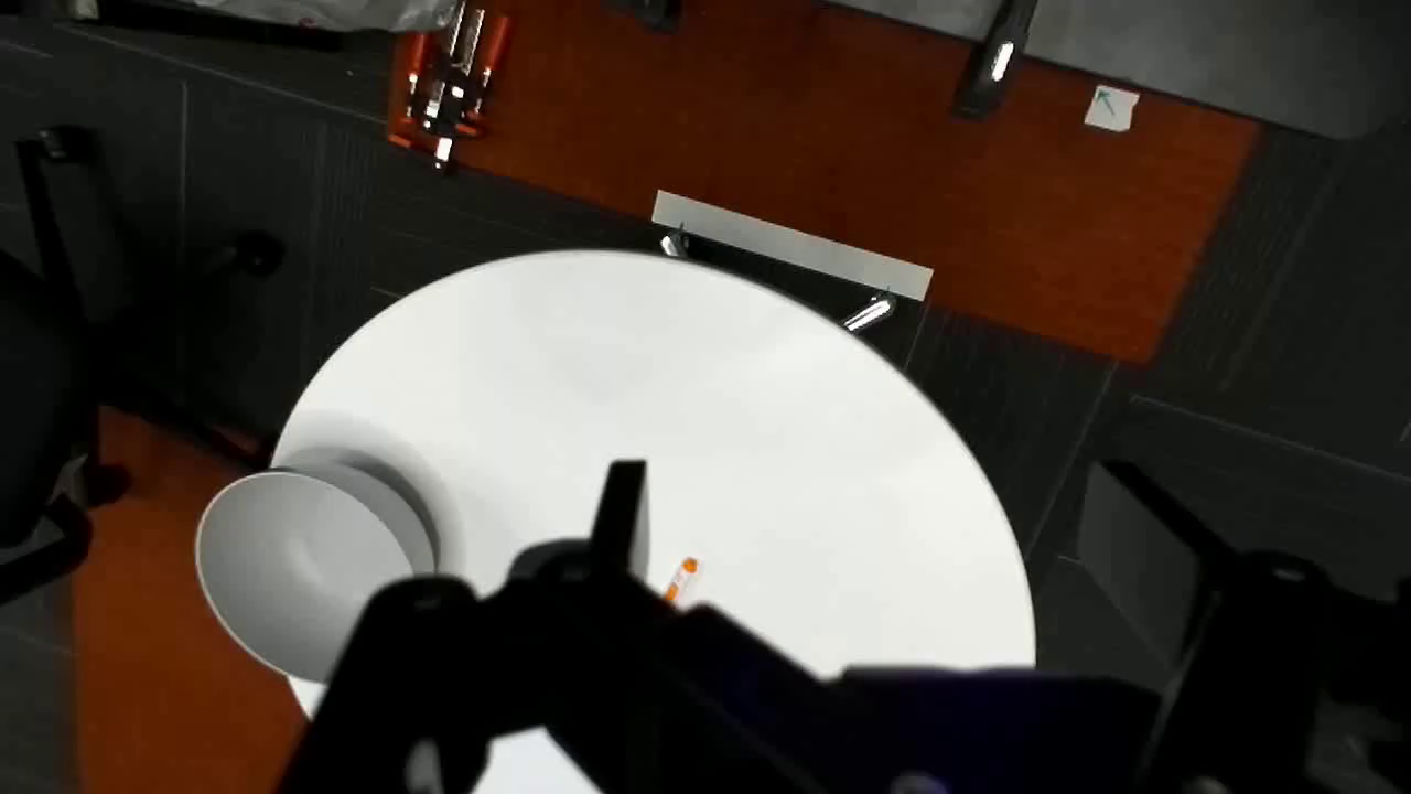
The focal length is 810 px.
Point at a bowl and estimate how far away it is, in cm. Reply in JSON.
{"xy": [298, 568], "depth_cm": 61.4}
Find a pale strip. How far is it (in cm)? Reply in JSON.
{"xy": [795, 246], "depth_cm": 129.0}
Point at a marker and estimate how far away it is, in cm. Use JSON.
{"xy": [682, 580], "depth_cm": 59.2}
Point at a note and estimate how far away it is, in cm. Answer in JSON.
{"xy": [1112, 108], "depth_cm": 117.0}
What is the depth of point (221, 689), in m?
1.780
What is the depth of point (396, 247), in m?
1.430
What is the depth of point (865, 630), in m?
0.581
